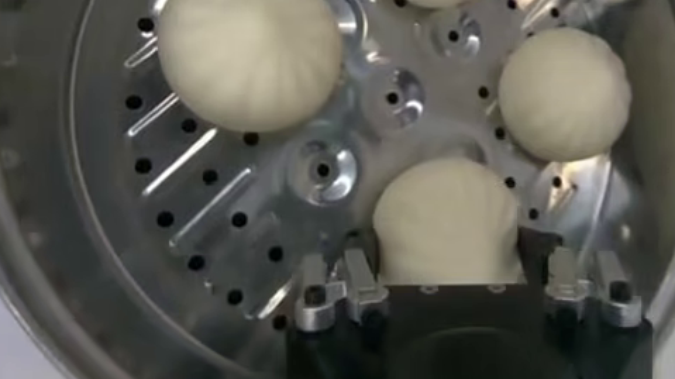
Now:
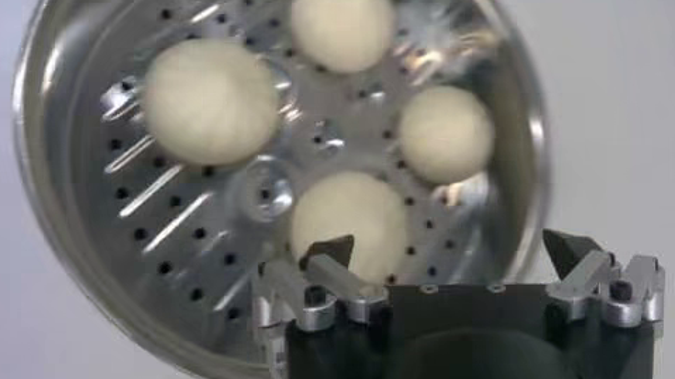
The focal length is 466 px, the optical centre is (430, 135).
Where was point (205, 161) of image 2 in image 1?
[240, 127]
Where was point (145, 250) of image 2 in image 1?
[172, 240]
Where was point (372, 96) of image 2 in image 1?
[466, 40]
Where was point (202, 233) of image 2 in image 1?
[242, 219]
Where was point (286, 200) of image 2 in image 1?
[349, 180]
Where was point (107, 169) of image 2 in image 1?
[126, 134]
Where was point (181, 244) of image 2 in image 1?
[215, 233]
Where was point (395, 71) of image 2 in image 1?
[499, 5]
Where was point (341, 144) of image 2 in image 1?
[423, 106]
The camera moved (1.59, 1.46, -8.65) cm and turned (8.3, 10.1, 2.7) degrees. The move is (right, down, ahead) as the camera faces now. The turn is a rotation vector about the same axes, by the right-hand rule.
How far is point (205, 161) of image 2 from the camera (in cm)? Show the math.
Match in image 1: (240, 127)
Lens distortion: small
With the camera's turn undone = (240, 127) rotated by (-8.3, -10.1, -2.7) degrees = (134, 210)
Parallax in x = 134 - 205 = -71 px
Pixels from centre = 134 - 430 = -296 px
Depth = (focal length * move right - pixels from centre * move ahead) / parallax = (466 * 1.59 - (-296) * (-8.65)) / (-71) = (740.94 - 2560.4) / (-71) = -1819.46 / (-71) = 25.6 cm
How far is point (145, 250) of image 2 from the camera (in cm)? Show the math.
Match in image 1: (172, 240)
Lens distortion: small
With the camera's turn undone = (172, 240) rotated by (-8.3, -10.1, -2.7) degrees = (42, 350)
Parallax in x = 42 - 145 = -103 px
Pixels from centre = 42 - 430 = -388 px
Depth = (focal length * move right - pixels from centre * move ahead) / parallax = (466 * 1.59 - (-388) * (-8.65)) / (-103) = (740.94 - 3356.2) / (-103) = -2615.26 / (-103) = 25.4 cm
